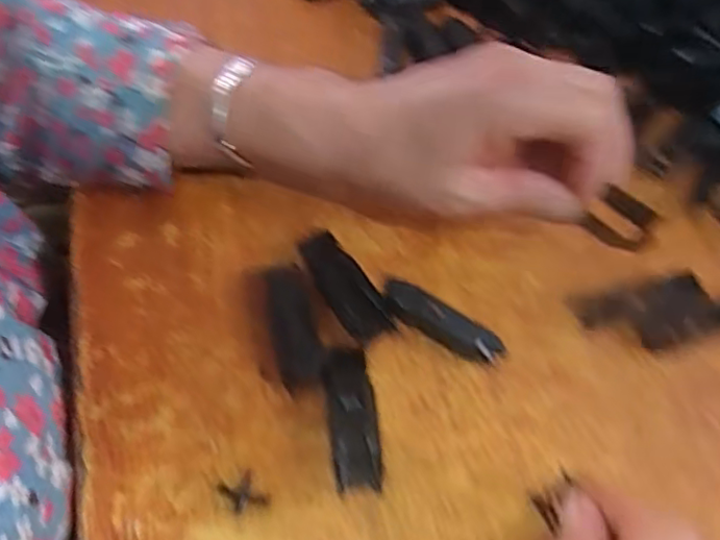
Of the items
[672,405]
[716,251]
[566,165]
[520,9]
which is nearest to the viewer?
[566,165]

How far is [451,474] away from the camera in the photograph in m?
0.291

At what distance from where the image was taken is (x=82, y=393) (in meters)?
0.292

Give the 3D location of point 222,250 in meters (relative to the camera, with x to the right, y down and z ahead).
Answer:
(-0.074, -0.010, 0.332)

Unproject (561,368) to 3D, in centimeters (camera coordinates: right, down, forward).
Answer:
(9.9, 4.9, 31.6)

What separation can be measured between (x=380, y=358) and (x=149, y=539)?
0.134m

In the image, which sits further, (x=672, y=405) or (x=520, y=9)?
(x=520, y=9)

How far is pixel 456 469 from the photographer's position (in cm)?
29.2

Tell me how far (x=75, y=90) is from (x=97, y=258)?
0.086 meters

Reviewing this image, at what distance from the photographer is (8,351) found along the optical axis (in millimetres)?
254

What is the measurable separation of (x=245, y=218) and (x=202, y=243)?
0.089 feet

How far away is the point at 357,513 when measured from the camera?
0.279m

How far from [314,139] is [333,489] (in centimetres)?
16.0

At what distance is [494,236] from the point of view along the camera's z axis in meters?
0.349

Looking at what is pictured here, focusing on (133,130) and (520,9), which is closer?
(133,130)

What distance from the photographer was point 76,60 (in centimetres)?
29.5

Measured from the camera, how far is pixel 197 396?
0.297 meters

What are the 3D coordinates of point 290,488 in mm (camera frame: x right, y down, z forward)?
(-32, 99, 280)

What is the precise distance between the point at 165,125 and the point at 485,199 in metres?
0.156

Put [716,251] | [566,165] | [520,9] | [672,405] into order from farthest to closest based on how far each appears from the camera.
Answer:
[520,9] > [716,251] > [672,405] > [566,165]

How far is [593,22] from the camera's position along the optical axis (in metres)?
0.380

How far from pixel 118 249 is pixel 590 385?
0.252 metres

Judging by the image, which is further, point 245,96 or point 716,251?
point 716,251
